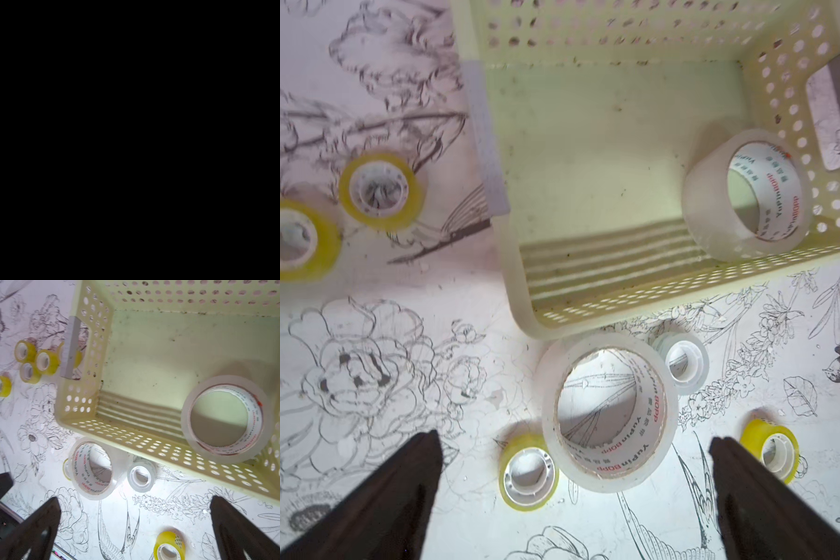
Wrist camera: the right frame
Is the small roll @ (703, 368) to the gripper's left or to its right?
Right.
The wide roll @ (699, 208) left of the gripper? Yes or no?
No.
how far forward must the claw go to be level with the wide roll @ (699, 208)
Around 0.20 metres.
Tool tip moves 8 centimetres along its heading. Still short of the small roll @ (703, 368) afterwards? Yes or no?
Yes.
